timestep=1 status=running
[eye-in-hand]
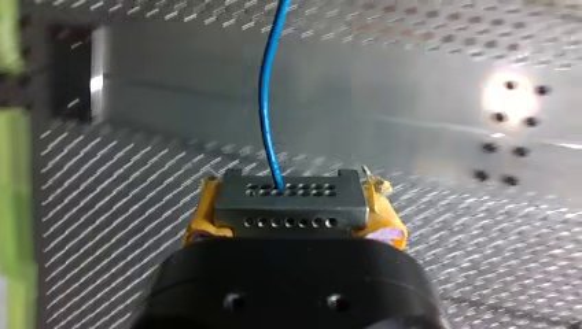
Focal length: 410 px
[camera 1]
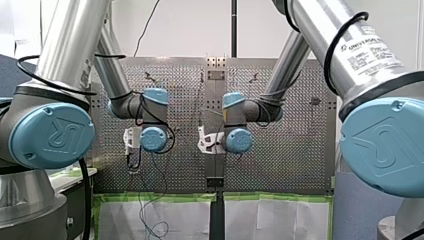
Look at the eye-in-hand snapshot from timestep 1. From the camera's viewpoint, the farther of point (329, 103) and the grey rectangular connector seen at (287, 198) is point (329, 103).
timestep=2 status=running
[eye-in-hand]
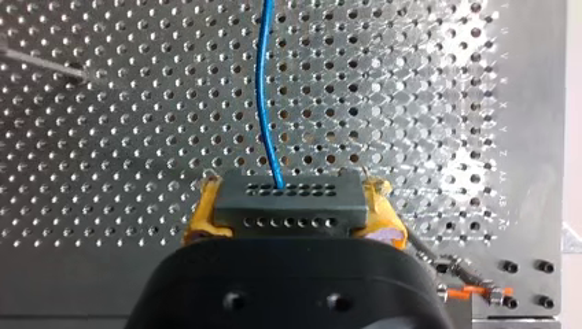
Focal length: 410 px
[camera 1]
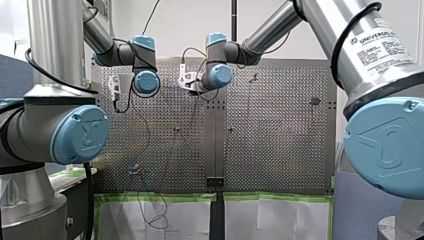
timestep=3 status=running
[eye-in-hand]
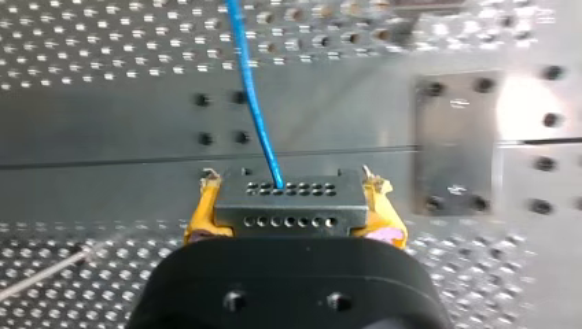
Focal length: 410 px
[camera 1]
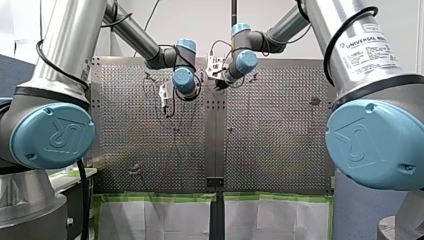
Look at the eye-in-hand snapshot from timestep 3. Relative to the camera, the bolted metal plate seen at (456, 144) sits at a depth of 28.5 cm.
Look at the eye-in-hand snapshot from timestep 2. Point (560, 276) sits 34.7 cm from the camera.
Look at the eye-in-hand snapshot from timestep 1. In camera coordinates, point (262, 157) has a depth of 44.5 cm.
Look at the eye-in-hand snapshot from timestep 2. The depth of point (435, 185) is 35.1 cm.
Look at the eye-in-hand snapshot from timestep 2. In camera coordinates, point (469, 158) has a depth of 34.7 cm.
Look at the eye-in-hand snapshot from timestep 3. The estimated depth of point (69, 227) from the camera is 36.7 cm.
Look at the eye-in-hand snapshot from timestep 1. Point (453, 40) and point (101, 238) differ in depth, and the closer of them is point (453, 40).
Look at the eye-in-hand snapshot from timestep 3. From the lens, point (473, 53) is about 27.6 cm away.
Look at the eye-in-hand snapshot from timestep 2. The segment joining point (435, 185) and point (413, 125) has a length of 5.5 cm.
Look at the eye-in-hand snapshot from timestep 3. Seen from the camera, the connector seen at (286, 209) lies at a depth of 11.4 cm.
